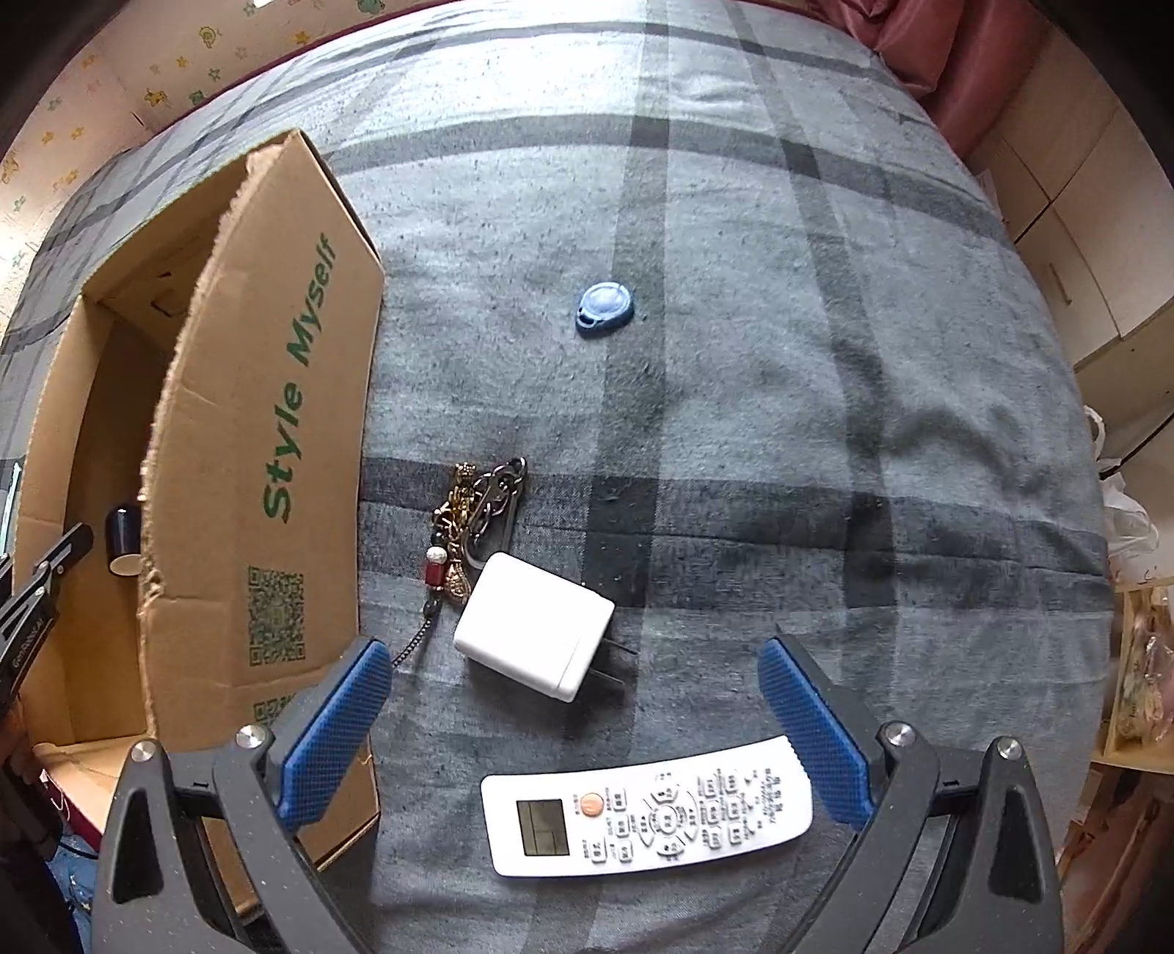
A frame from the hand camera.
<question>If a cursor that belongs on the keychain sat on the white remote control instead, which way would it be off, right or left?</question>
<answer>Right</answer>
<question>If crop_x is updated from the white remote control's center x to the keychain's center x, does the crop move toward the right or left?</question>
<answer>Left</answer>
